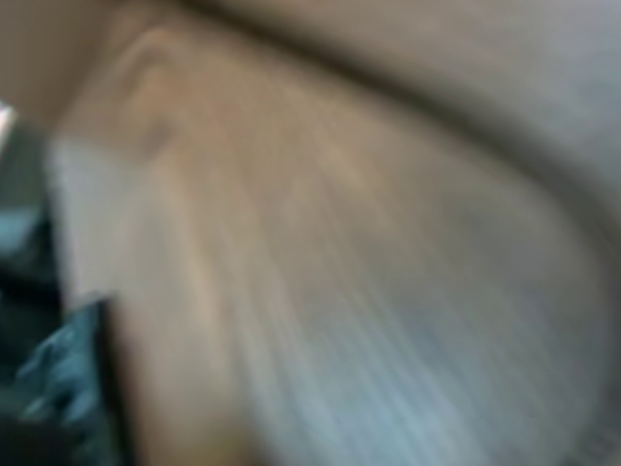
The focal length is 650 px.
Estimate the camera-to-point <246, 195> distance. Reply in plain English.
Its depth is about 385 millimetres.
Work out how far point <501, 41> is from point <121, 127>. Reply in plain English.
That's roughly 431 millimetres.
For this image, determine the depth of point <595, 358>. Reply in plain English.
Looks like 187 millimetres.
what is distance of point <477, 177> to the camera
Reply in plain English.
About 248 millimetres from the camera.
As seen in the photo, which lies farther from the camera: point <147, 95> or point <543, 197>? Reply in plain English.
Point <147, 95>, I'd say.
